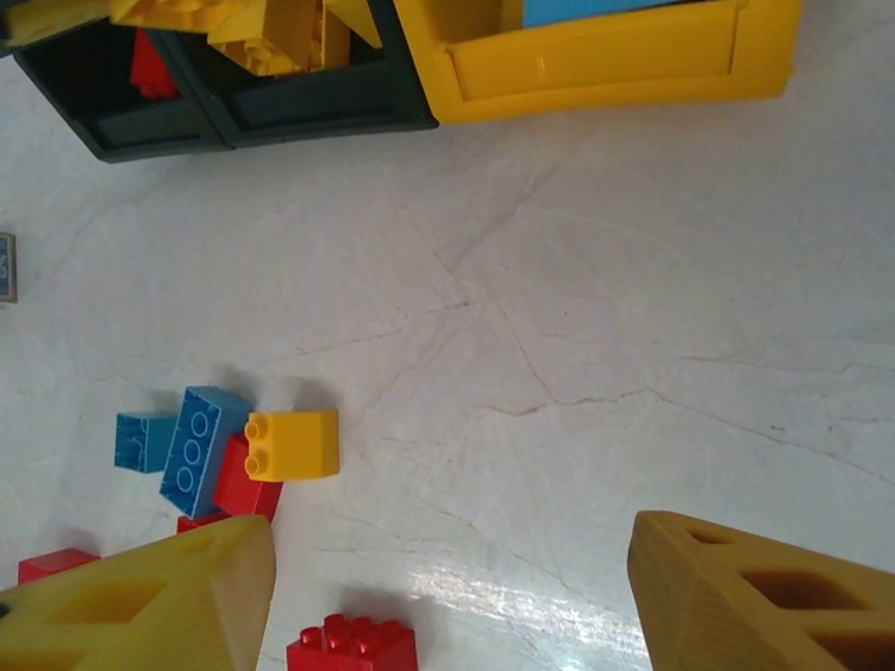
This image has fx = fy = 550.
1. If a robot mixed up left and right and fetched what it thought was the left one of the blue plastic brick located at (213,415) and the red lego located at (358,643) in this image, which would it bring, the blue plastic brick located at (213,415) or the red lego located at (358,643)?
The red lego
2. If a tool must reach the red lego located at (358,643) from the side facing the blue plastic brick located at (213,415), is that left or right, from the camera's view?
Left
